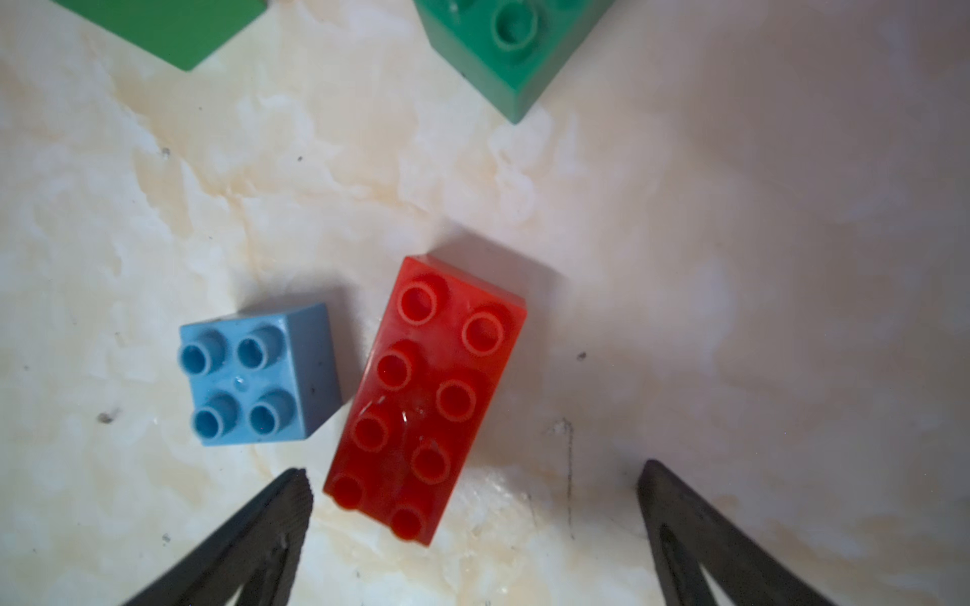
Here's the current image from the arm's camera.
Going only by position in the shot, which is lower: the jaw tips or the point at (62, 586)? the point at (62, 586)
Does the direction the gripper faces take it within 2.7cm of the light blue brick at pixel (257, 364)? nope
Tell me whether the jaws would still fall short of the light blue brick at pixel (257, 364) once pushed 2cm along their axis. nope
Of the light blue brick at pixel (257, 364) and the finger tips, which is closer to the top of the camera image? the light blue brick at pixel (257, 364)
